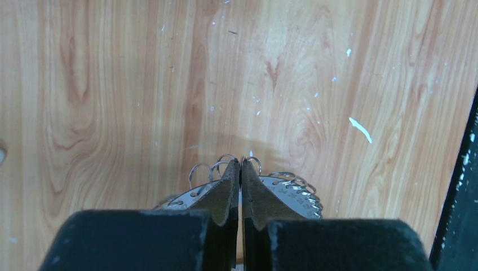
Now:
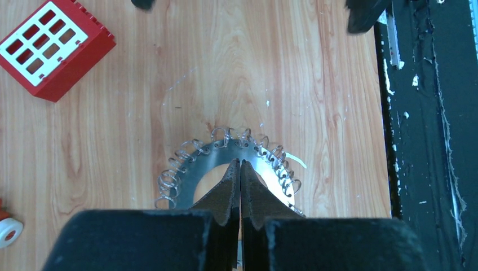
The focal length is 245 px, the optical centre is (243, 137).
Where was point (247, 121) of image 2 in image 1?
[318, 70]
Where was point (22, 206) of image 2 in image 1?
[3, 128]
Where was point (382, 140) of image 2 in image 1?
[462, 126]
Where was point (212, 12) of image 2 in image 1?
out of view
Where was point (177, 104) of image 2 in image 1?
[232, 27]
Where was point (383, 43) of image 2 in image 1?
out of view
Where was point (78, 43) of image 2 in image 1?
out of view
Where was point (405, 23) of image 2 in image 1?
out of view
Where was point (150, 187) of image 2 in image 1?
[180, 133]
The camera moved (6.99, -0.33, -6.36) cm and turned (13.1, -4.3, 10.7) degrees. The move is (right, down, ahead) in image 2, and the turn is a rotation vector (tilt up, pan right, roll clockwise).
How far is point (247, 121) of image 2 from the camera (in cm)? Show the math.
In image 1: (318, 70)
Lens distortion: small
Without the rotation = (318, 70) rotated by (-13.1, 4.3, -10.7) degrees = (326, 112)
Parallax in x = 326 − 247 = 79 px
Pixels from centre = 326 − 243 = 83 px
Depth = (focal length × move right − pixels from centre × move ahead) / parallax = (245 × 6.99 − 83 × (-6.36)) / 79 = (1712.55 − (-527.88)) / 79 = 2240.43 / 79 = 28.4 cm
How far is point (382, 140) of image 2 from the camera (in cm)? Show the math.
In image 1: (462, 126)
Lens distortion: small
Without the rotation = (462, 126) rotated by (-13.1, 4.3, -10.7) degrees = (495, 138)
Parallax in x = 495 − 382 = 113 px
Pixels from centre = 495 − 243 = 252 px
Depth = (focal length × move right − pixels from centre × move ahead) / parallax = (245 × 6.99 − 252 × (-6.36)) / 113 = (1712.55 − (-1602.72)) / 113 = 3315.27 / 113 = 29.3 cm
